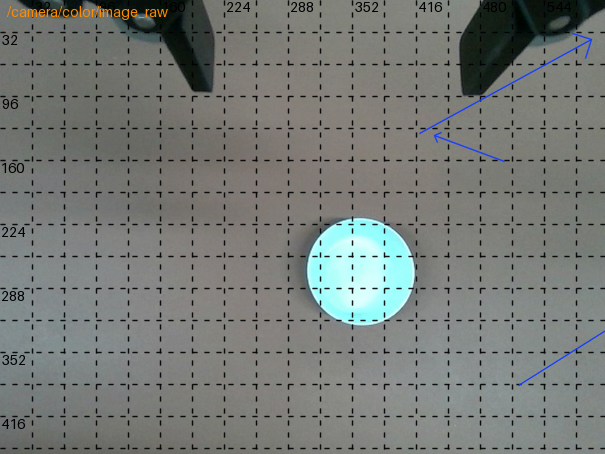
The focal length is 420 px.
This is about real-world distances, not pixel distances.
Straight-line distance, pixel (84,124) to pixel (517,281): 577mm.
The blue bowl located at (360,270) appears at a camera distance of 503mm.
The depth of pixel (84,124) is 538mm.
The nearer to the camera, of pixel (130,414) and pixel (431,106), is pixel (130,414).
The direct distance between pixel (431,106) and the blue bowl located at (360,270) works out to 237mm.
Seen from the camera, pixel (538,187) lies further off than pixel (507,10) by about 415mm.
